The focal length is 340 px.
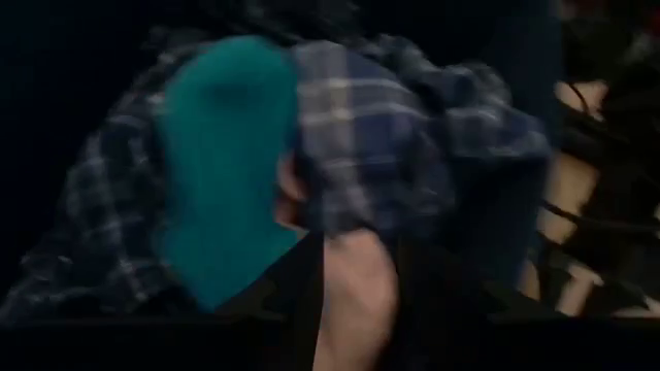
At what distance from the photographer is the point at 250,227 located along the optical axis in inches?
6.16

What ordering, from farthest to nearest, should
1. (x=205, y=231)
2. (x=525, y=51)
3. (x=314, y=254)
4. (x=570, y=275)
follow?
(x=570, y=275) > (x=525, y=51) > (x=205, y=231) > (x=314, y=254)

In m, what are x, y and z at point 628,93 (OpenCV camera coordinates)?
(0.318, -0.104, 0.355)

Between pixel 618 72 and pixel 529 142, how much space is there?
280 mm

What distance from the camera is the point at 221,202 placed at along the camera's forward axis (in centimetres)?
15.5

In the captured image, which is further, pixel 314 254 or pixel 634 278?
pixel 634 278

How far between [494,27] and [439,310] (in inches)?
9.33

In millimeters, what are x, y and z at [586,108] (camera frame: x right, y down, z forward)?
(305, -97, 396)

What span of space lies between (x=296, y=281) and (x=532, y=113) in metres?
0.198

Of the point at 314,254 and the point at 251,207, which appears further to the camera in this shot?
the point at 251,207

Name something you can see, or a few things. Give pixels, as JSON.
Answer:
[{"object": "teal sock", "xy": [223, 164]}]

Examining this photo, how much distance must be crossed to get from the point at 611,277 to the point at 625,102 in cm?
19.6

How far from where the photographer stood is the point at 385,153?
0.170m

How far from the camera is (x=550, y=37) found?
0.713 feet

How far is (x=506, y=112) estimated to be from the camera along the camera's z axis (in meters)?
0.188

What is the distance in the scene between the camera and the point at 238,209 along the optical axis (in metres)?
0.156

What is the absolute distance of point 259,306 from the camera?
6.0 centimetres

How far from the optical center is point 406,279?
9.5cm
